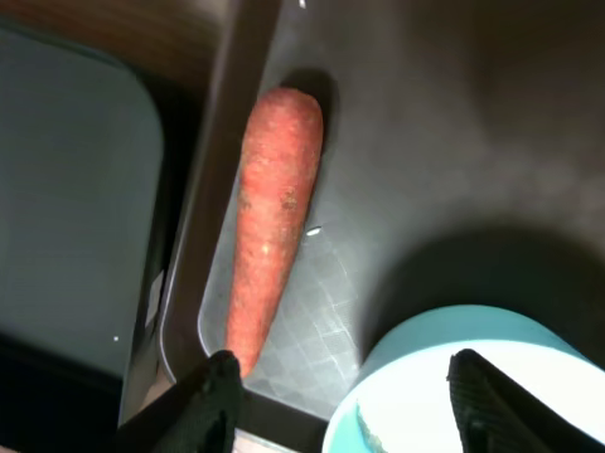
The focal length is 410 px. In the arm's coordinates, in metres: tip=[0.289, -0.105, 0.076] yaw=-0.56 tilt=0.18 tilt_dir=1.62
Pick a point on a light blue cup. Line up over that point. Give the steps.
Light blue cup: pixel (518, 345)
Where the gripper would land: (359, 248)
Error right in the image ≈ 0.056 m
Error up in the image ≈ -0.017 m
Image right, in the arm's axes = (cos(yaw), sin(yaw)) = (cos(-0.56), sin(-0.56)) = (0.847, -0.531)
Image up, in the arm's axes = (-sin(yaw), cos(yaw)) = (0.531, 0.847)
Move = error right × image right + error up × image up = 0.056 × (0.847, -0.531) + (-0.017) × (0.531, 0.847) = (0.038, -0.044) m
New position = tip + move = (0.289, -0.105) + (0.038, -0.044) = (0.327, -0.149) m
Distance to move = √(0.038² + (-0.044)²) = 0.058 m
Lined up before moving (within 0.02 m)? 0.058 ≥ 0.02, so no
